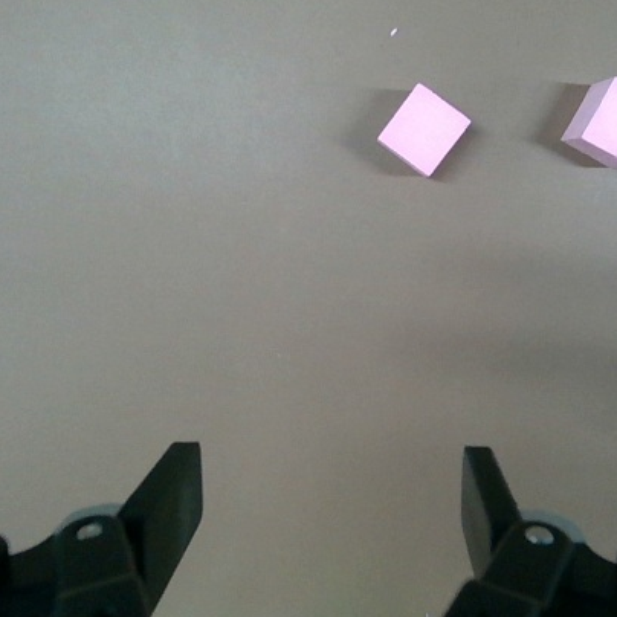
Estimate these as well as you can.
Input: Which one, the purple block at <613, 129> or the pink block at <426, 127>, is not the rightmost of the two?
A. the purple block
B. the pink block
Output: B
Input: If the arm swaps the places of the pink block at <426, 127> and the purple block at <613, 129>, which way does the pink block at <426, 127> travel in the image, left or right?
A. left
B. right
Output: B
